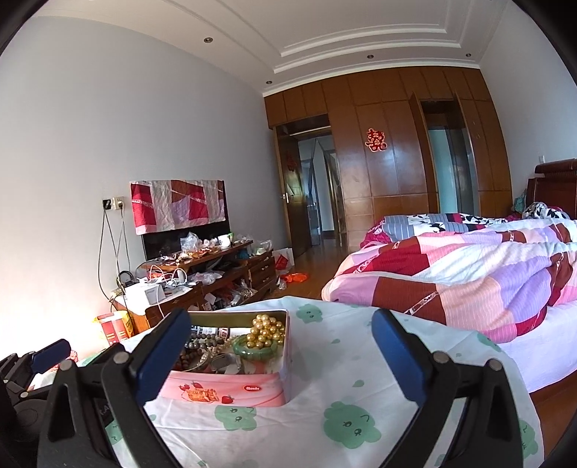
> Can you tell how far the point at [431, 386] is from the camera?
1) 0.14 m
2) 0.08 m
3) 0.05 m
3)
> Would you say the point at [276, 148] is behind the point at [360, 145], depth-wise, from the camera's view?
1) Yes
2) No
1)
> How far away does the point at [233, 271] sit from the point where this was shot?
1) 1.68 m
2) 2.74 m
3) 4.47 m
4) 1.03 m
1)
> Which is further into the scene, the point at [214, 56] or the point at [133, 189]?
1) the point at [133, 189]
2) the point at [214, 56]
2)
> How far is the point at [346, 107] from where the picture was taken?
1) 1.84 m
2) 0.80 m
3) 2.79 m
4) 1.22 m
3)
